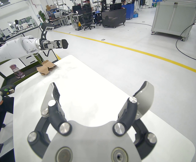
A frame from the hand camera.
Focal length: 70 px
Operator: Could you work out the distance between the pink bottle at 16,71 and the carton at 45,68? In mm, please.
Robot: 574 mm
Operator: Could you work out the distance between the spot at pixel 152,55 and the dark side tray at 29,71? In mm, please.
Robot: 2233 mm
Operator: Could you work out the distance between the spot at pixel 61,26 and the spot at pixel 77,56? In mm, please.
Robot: 3932 mm
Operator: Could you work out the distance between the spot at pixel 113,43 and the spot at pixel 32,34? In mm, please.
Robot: 1831 mm
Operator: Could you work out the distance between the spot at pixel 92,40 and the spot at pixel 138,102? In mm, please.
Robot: 2659 mm
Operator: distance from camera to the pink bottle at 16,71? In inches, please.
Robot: 32.3 in
